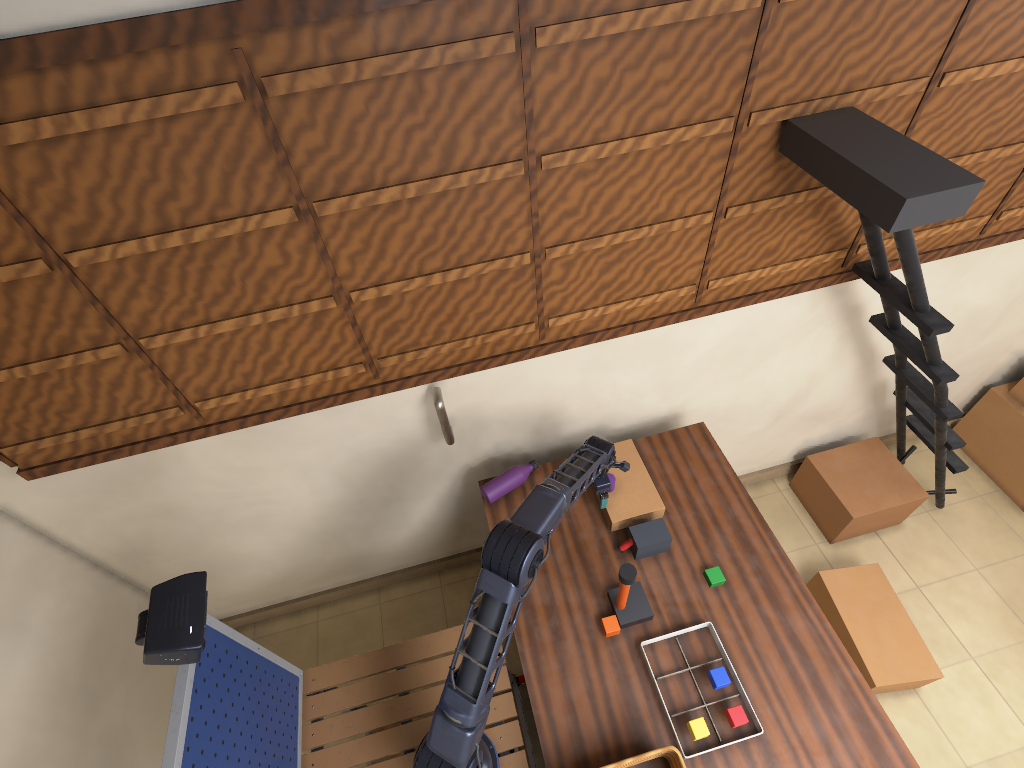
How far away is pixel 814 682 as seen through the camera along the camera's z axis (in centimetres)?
136.3

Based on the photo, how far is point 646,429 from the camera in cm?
212.9

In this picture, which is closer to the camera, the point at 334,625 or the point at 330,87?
the point at 330,87

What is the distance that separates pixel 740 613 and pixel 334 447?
52.97 inches

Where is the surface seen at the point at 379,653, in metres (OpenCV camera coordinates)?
(-0.401, 0.816, 1.572)

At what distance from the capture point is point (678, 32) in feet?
3.231

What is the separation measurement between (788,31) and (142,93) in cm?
119.2

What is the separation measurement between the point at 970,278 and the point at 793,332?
2.284 feet

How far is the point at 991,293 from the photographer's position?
2.020 meters

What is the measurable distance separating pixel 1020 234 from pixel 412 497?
7.449 ft

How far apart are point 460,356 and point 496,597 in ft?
2.152

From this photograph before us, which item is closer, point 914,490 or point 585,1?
point 585,1

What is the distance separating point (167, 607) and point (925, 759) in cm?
260.1

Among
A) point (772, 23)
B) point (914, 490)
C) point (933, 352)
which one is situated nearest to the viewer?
point (772, 23)

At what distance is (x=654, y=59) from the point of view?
3.314 feet

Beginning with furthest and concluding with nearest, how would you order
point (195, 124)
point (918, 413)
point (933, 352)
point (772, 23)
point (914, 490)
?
point (914, 490) → point (918, 413) → point (933, 352) → point (772, 23) → point (195, 124)

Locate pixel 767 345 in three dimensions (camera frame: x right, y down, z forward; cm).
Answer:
(93.9, -14.2, 190.9)

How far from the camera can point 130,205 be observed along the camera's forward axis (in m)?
0.971

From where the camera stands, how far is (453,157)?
1.053m

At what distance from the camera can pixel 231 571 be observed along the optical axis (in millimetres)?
2144

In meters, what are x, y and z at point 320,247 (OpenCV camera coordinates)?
(-0.413, -0.294, 1.119)

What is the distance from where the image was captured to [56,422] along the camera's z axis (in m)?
1.292

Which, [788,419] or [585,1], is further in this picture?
[788,419]
